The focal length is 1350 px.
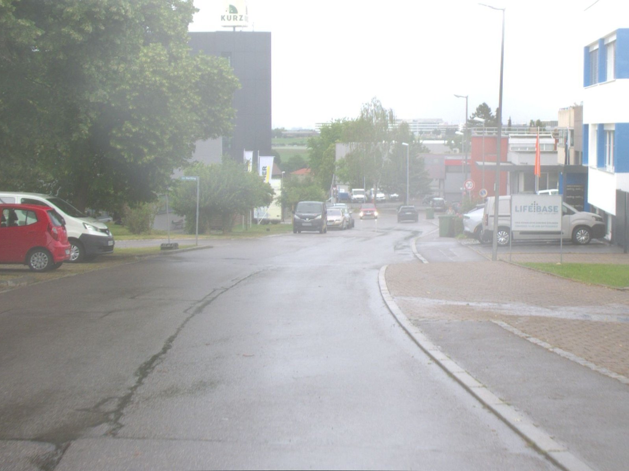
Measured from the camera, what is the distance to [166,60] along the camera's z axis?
1357 inches

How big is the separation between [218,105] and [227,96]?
35 centimetres

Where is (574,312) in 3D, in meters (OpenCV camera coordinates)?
(3.84, 1.13, 19.98)

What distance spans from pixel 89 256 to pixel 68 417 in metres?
25.5

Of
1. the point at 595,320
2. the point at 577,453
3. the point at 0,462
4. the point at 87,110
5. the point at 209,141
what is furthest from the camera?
the point at 209,141

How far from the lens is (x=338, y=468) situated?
8083mm

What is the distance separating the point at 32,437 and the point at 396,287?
18.6 meters

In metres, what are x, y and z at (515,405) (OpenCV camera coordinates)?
(1.63, 1.37, 10.96)

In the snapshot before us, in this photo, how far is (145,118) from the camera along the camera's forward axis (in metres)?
34.3

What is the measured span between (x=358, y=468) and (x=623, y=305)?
548 inches

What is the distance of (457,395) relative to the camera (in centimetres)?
1160

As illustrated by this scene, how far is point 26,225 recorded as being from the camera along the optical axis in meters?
31.5

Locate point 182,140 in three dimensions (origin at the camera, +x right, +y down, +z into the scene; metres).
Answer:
(-3.62, -2.58, 36.92)

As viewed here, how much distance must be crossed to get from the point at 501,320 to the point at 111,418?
10.1 m

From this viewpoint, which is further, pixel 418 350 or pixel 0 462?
pixel 418 350

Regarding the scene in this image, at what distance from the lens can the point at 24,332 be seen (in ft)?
54.4

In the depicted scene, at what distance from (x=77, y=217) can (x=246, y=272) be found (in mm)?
5249

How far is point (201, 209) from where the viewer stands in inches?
2603

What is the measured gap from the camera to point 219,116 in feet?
128

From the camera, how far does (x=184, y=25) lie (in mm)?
37356

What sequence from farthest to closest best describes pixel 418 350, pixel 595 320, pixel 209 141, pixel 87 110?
pixel 209 141 → pixel 87 110 → pixel 595 320 → pixel 418 350

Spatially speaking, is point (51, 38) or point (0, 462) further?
point (51, 38)

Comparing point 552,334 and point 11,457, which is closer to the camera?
point 11,457
